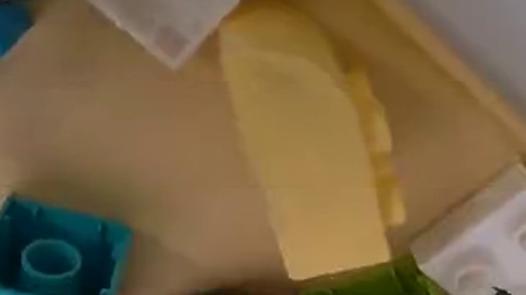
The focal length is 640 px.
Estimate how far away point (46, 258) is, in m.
0.15
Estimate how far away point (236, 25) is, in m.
0.11
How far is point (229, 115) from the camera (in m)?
0.14
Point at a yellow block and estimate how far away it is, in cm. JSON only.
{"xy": [312, 120], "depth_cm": 10.9}
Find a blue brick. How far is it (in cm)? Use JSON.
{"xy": [41, 277], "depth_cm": 13.9}
